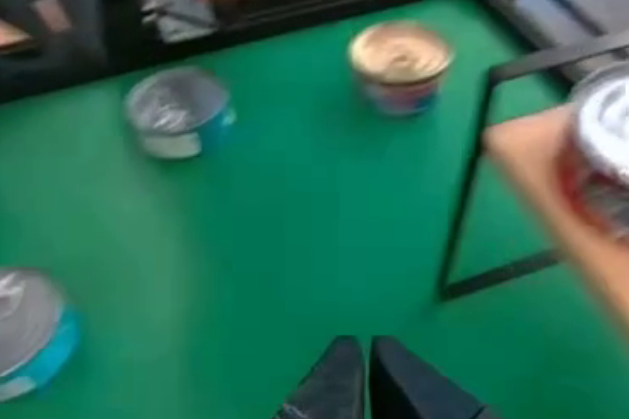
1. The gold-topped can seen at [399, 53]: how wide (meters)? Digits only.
0.09
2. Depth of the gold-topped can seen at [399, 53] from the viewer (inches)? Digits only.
19
